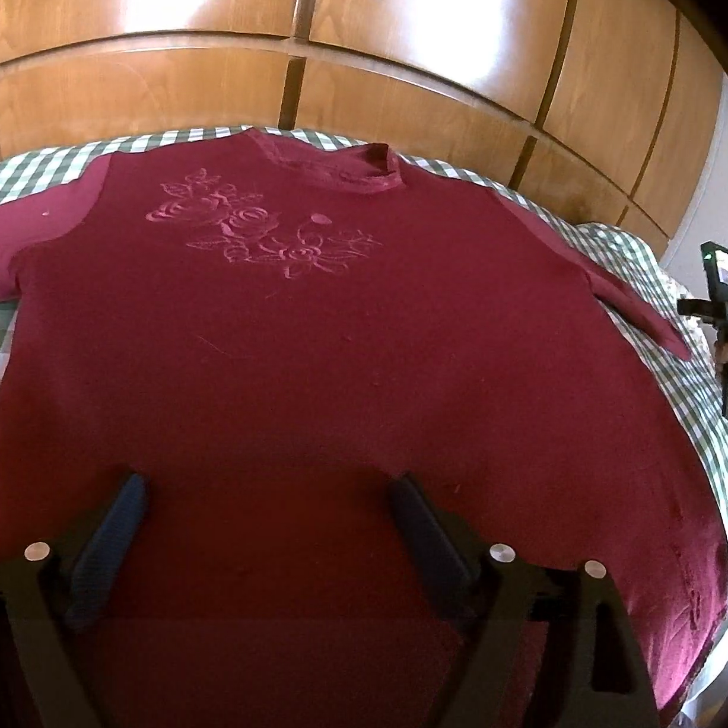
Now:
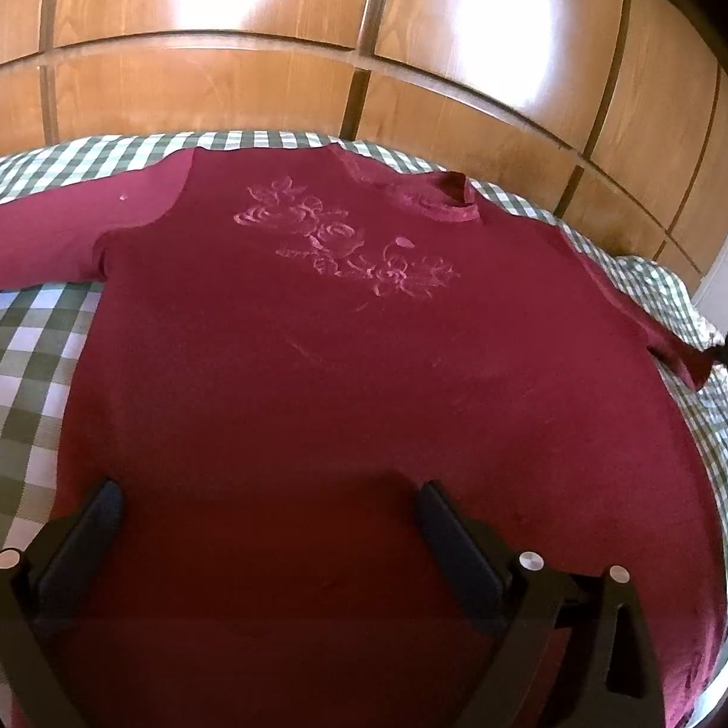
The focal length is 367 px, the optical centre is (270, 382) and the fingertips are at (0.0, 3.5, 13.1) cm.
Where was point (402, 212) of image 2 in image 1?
[320, 189]
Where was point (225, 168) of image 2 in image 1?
[141, 168]
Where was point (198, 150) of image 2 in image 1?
[115, 155]
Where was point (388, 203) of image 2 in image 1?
[305, 181]
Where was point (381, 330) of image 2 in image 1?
[293, 312]
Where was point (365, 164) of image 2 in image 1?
[285, 145]
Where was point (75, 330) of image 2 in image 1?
[2, 350]
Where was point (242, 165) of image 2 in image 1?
[158, 163]
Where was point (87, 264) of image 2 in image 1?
[6, 283]
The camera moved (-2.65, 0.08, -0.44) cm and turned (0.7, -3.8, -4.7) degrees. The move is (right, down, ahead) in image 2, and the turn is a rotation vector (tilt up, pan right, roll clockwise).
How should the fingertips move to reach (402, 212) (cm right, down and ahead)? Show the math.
Same point in image 1: (320, 189)
Lens distortion: too large to triangulate
Depth ≈ 21.2 cm
Right of the camera ≈ 8.7 cm
Down from the camera ≈ -11.2 cm
Offset = (right, down, depth) − fingertips = (8.7, -11.2, 21.2) − (0.0, 3.5, 13.1) = (8.7, -14.7, 8.1) cm
Between the fingers? no
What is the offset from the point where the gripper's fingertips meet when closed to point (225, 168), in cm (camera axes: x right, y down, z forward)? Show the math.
Same point in image 1: (141, 168)
Lens distortion: too large to triangulate
Depth ≈ 21.6 cm
Right of the camera ≈ -3.1 cm
Down from the camera ≈ -14.5 cm
Offset = (right, down, depth) − fingertips = (-3.1, -14.5, 21.6) − (0.0, 3.5, 13.1) = (-3.1, -18.0, 8.5) cm
Between the fingers? no
